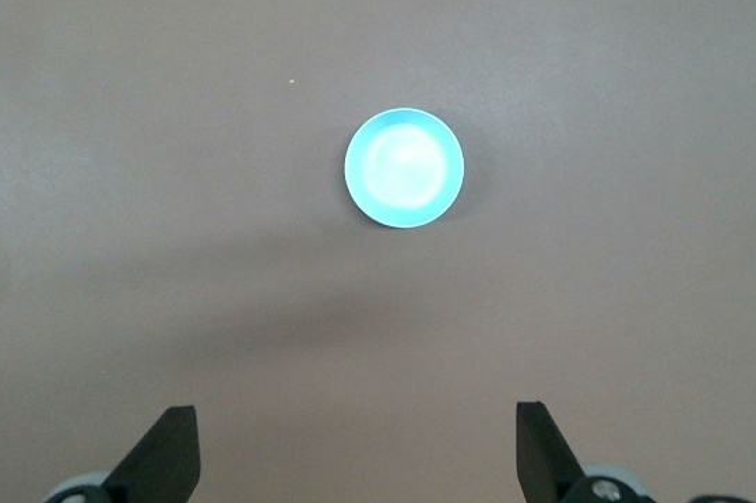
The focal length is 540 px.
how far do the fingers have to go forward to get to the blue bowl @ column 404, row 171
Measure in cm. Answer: 42.9
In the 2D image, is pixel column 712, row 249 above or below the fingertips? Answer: above
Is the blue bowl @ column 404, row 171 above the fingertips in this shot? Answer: yes
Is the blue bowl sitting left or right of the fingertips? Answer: right
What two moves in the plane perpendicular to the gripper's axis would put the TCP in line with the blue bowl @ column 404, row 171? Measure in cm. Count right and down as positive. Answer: 2.7, -5.9
